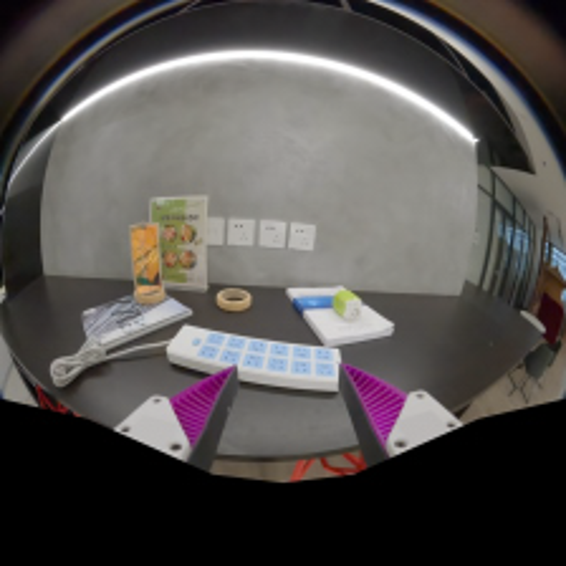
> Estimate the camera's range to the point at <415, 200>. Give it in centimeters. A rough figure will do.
74 cm
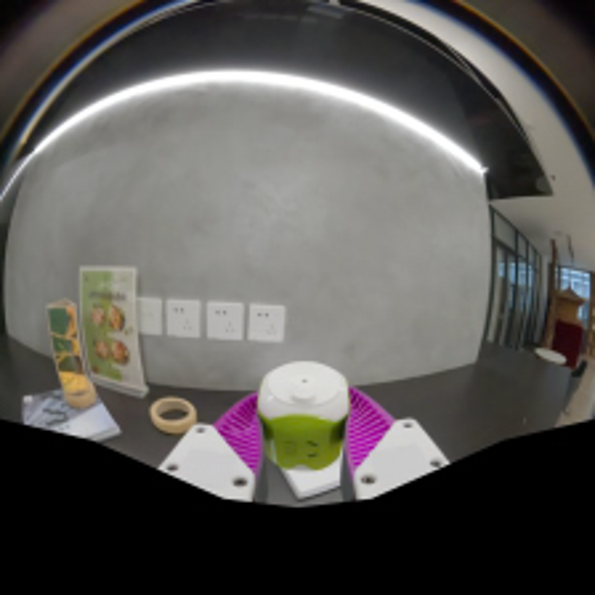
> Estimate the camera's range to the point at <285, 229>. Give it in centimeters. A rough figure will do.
54 cm
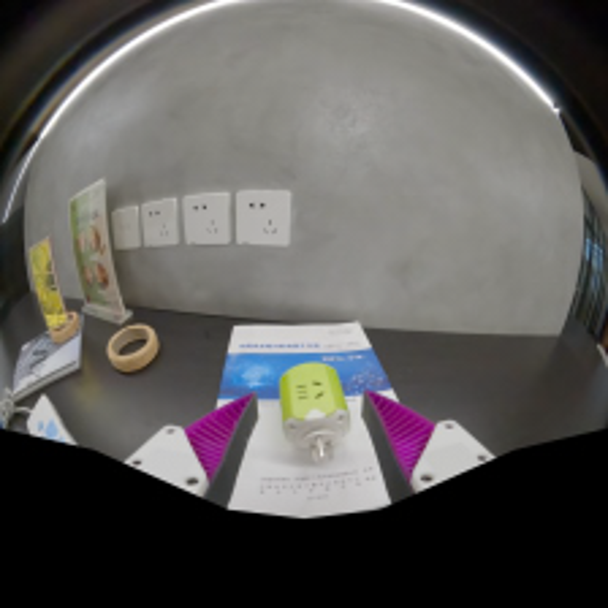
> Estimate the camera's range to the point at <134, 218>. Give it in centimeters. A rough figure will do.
36 cm
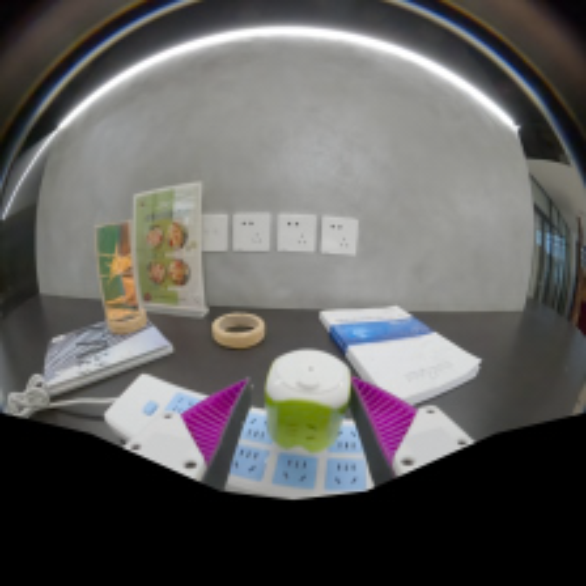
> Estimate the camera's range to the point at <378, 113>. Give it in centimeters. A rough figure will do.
43 cm
